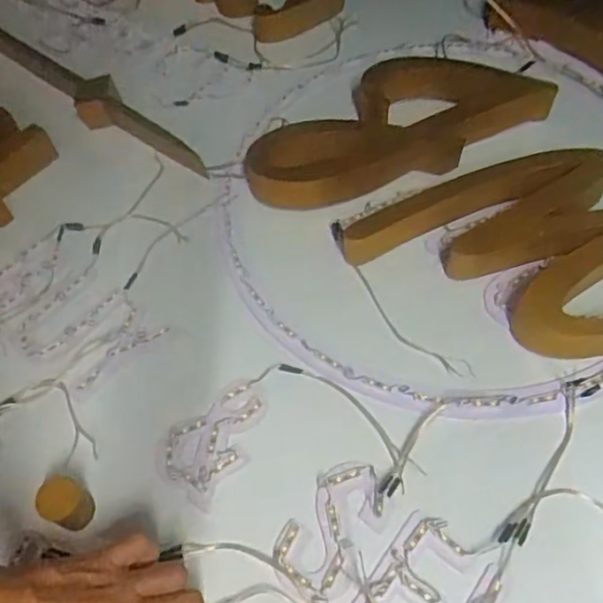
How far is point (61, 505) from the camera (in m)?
0.46
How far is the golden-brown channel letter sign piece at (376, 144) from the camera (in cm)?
69.0
